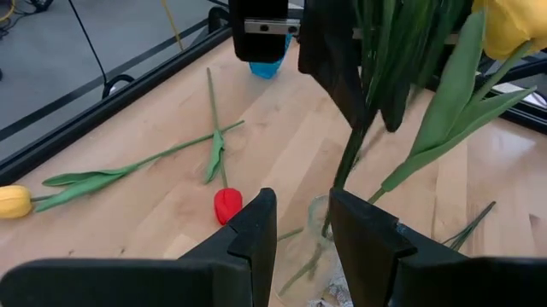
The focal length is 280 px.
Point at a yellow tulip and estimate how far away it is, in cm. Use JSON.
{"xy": [15, 205], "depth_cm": 29.5}
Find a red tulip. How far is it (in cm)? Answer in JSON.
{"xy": [228, 199], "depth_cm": 33.2}
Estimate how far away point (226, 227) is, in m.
0.072
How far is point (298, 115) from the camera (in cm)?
49.5
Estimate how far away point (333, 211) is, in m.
0.097
